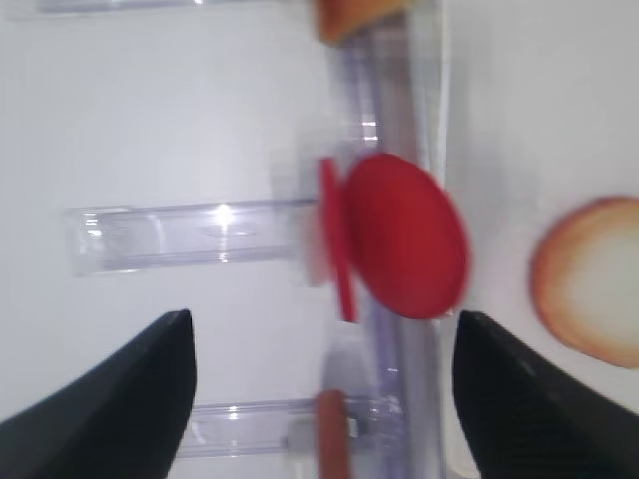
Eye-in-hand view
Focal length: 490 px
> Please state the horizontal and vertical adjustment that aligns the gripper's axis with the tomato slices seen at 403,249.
The gripper should go 1.4 in to the right and 0.8 in down.
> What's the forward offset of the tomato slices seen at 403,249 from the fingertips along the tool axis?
Close to 3.5 in.
